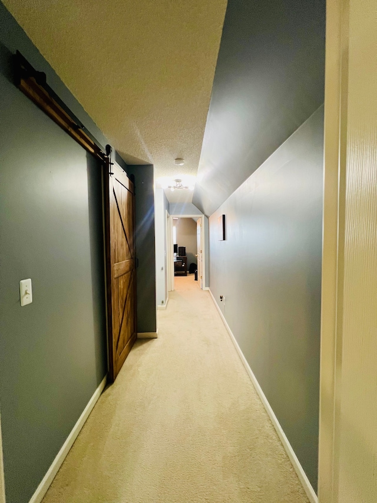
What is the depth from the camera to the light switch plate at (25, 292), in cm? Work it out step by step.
Edge pixels: (25, 279), (26, 305)
Actual size across the view ≈ 12.6 cm
Size in pixels = sqrt((26 - 25)^2 + (305 - 279)^2) = 26 px
Focal length ≈ 210 px
Depth = focal length * actual size / size in pixels = 210 * 12.6 / 26 = 101.8 cm
